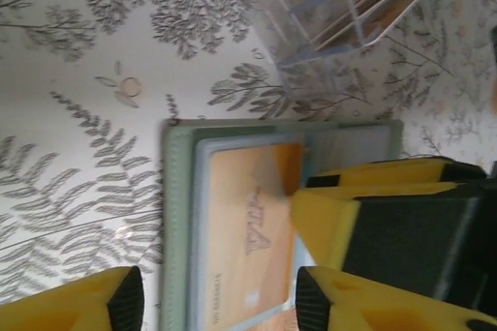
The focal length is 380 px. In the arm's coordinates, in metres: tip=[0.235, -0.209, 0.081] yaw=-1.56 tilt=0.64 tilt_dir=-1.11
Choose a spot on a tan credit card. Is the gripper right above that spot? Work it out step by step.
Tan credit card: pixel (243, 231)
Going straight down, the gripper lands at: (123, 206)
Gap right in the picture ≈ 0.053 m
Gap up in the picture ≈ -0.021 m
Picture right, in the arm's axes = (cos(yaw), sin(yaw)) = (cos(-1.56), sin(-1.56)) = (0.011, -1.000)
Picture up, in the arm's axes = (-sin(yaw), cos(yaw)) = (1.000, 0.011)
Move = gap right × picture right + gap up × picture up = 0.053 × (0.011, -1.000) + (-0.021) × (1.000, 0.011) = (-0.020, -0.053) m
New position = tip + move = (0.235, -0.209) + (-0.020, -0.053) = (0.215, -0.262) m
Distance to move = √((-0.020)² + (-0.053)²) = 0.057 m
Lined up (within 0.02 m)? 0.057 ≥ 0.02, so no
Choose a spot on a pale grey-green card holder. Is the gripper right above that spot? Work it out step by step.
Pale grey-green card holder: pixel (176, 231)
Going straight down, the gripper lands at: (123, 206)
Gap right in the picture ≈ 0.019 m
Gap up in the picture ≈ -0.013 m
Picture right, in the arm's axes = (cos(yaw), sin(yaw)) = (cos(-1.56), sin(-1.56)) = (0.011, -1.000)
Picture up, in the arm's axes = (-sin(yaw), cos(yaw)) = (1.000, 0.011)
Move = gap right × picture right + gap up × picture up = 0.019 × (0.011, -1.000) + (-0.013) × (1.000, 0.011) = (-0.013, -0.019) m
New position = tip + move = (0.235, -0.209) + (-0.013, -0.019) = (0.222, -0.228) m
Distance to move = √((-0.013)² + (-0.019)²) = 0.023 m
Lined up (within 0.02 m)? 0.023 ≥ 0.02, so no
